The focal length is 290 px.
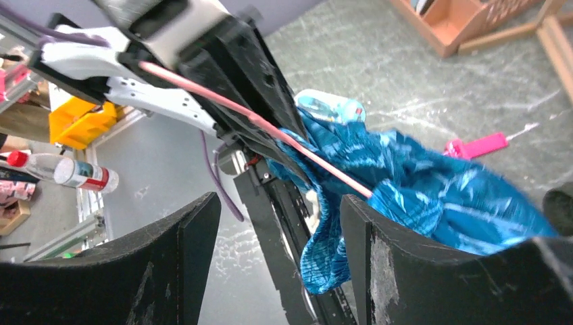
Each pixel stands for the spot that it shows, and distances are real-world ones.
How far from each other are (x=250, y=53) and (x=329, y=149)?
0.092 meters

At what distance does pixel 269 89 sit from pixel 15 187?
2497 millimetres

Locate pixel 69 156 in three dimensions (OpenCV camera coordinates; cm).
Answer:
(-66.0, -1.3, 86.3)

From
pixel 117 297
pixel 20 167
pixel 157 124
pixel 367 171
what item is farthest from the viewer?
pixel 157 124

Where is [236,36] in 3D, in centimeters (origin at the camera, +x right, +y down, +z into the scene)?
(-3.7, -8.4, 19.7)

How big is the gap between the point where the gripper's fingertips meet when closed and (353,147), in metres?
0.096

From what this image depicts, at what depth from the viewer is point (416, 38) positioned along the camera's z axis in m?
0.618

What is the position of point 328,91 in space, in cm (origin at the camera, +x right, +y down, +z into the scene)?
(8.1, -15.4, 65.1)

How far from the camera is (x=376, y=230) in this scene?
8.9cm

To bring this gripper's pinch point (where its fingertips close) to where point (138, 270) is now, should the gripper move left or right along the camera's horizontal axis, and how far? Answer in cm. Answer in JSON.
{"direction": "left", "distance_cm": 3.1}

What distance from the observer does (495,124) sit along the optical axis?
52.0cm

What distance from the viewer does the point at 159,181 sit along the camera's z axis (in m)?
0.729

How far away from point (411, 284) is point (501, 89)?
2.017ft

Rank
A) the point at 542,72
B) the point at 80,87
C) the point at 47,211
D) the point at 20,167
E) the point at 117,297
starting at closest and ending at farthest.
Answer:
the point at 117,297, the point at 80,87, the point at 542,72, the point at 20,167, the point at 47,211

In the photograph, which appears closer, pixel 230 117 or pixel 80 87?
pixel 230 117

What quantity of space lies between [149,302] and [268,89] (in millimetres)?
169

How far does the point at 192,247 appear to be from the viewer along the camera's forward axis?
0.106m

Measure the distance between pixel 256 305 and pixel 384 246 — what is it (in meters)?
0.554

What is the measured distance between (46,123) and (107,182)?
79.3cm

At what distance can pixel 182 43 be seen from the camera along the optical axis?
0.197 metres

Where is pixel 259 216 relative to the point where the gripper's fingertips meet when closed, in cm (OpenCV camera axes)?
(-6.2, 9.6, 46.3)

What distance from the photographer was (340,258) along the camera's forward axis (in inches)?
8.38

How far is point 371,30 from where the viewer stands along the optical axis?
0.660 m

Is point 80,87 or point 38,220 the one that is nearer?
point 80,87

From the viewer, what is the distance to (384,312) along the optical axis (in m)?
0.079

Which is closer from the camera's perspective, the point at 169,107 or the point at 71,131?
the point at 169,107

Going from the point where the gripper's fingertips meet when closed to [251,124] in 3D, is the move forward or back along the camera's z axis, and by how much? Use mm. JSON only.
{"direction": "forward", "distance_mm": 68}
